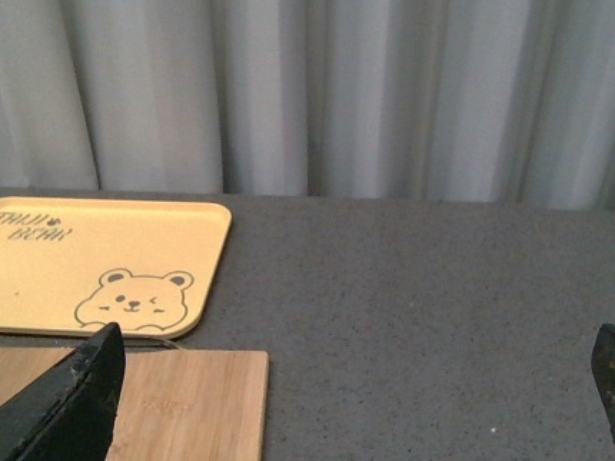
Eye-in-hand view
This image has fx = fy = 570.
how far away is the surface at (209, 397) from the camera in this shot
Give it in mm. Roughly is fine. Reply in plain English.
427 mm, roughly.
distance camera the surface at (348, 19)
Give it in mm. Roughly is fine. Reply in plain English.
Looks like 642 mm.
How far from the camera would you say the surface at (23, 37) is? Give it in mm. Roughly is fine. Reply in plain English.
About 606 mm from the camera.
How far is the surface at (348, 19) located from the surface at (23, 37)? Give it in mm. Roughly is fine. Reply in plain English.
~359 mm
Length of the straight line joining the surface at (189, 47) and the surface at (72, 83)? Give it in mm. Roughly is fine. Reply in plain English.
Estimated: 150 mm.
For the surface at (431, 362) and the surface at (189, 47), whose distance to the camera is larger? Reply in plain English.
The more distant is the surface at (189, 47).
what's the real distance the surface at (302, 128) to the surface at (209, 397)
Give it in mm. Roughly is fine. Reply in plain English.
That's roughly 380 mm.
